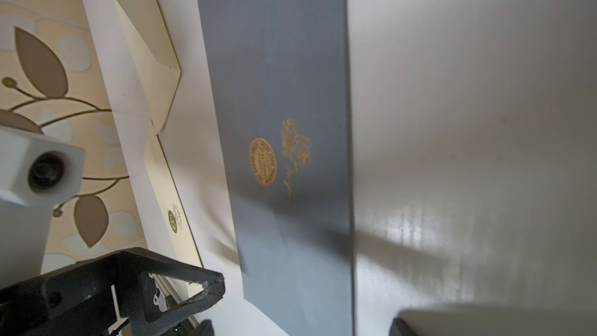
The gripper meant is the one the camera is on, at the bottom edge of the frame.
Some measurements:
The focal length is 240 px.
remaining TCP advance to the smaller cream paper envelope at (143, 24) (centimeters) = 15
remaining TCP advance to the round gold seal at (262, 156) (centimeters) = 7
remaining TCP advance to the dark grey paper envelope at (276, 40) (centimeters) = 6
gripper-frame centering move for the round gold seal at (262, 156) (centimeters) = left: 2; up: 5
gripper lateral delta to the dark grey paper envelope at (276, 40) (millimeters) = left: 12
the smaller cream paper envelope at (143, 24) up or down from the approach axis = up
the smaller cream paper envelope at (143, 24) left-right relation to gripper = left
